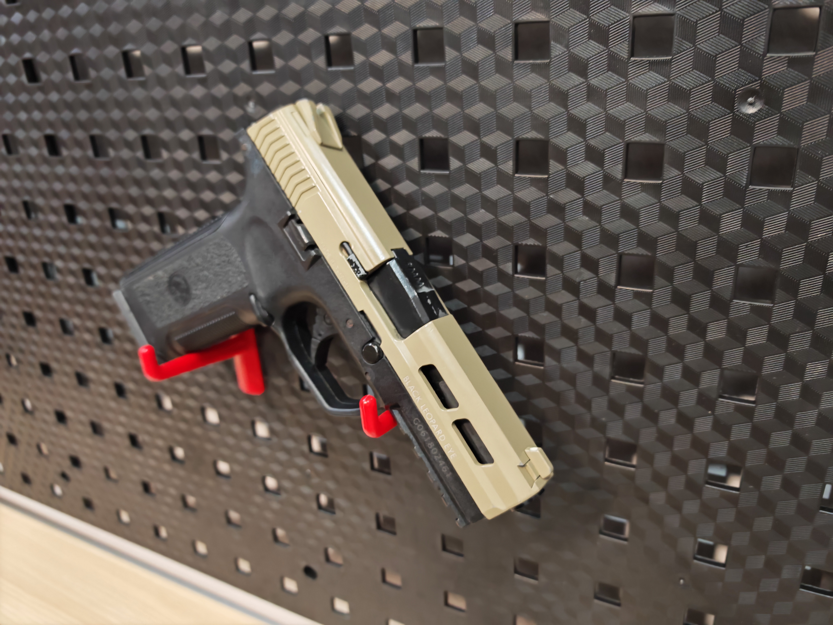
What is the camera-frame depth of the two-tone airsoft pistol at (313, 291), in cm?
25.2
